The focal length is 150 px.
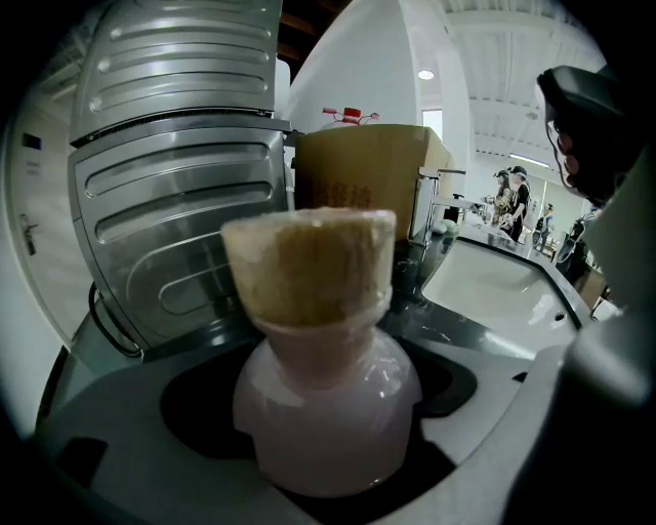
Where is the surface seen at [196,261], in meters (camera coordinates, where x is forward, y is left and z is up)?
(0.284, 0.293, 0.005)

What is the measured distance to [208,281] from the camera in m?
0.315

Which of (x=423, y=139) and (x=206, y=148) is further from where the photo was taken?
(x=423, y=139)

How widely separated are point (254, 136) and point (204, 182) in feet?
0.499

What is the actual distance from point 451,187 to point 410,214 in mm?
398

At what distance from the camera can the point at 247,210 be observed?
1.093 ft

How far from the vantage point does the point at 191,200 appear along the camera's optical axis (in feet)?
0.792

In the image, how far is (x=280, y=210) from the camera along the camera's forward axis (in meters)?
0.391

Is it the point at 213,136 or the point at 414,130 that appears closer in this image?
the point at 213,136

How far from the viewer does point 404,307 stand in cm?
16.1

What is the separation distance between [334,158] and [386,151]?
0.611ft

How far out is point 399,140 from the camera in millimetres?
313

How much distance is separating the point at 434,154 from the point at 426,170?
0.448 feet

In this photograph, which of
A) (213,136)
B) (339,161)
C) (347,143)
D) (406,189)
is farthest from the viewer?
(339,161)

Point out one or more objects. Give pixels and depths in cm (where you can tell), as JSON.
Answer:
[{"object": "tall ribbed metal cabinet", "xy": [174, 205]}, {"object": "pale pink bottle", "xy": [325, 400]}, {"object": "cardboard box", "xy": [369, 173], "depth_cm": 40.3}]

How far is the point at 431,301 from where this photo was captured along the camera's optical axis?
0.541 ft

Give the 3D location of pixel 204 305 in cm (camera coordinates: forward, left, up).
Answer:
(31.9, 30.7, -10.2)

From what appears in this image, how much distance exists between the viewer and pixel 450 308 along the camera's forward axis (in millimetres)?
157
